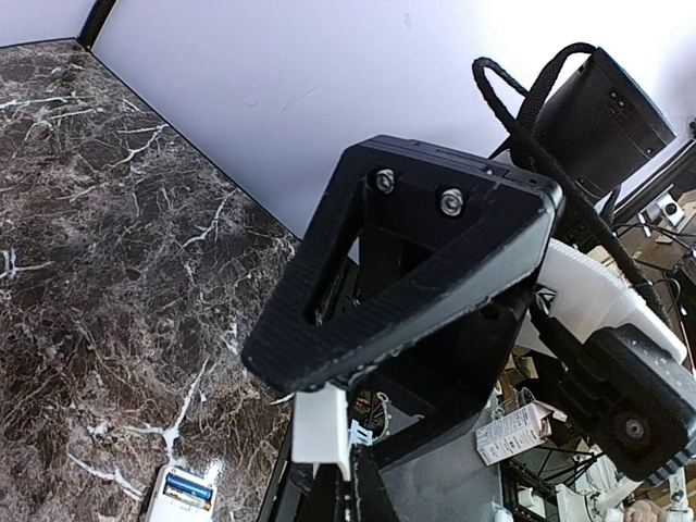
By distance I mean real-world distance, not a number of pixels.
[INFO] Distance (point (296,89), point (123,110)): 29.7 cm.
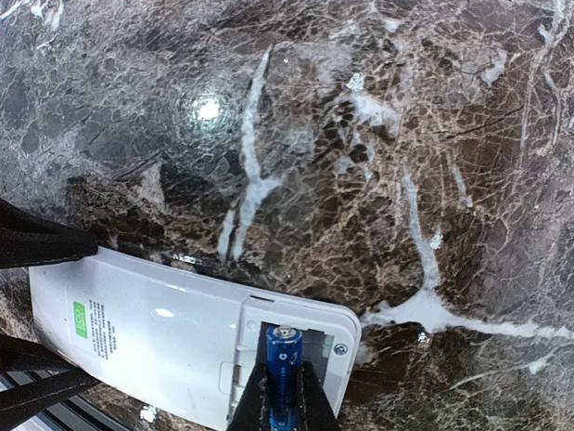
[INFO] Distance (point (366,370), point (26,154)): 18.3 cm.
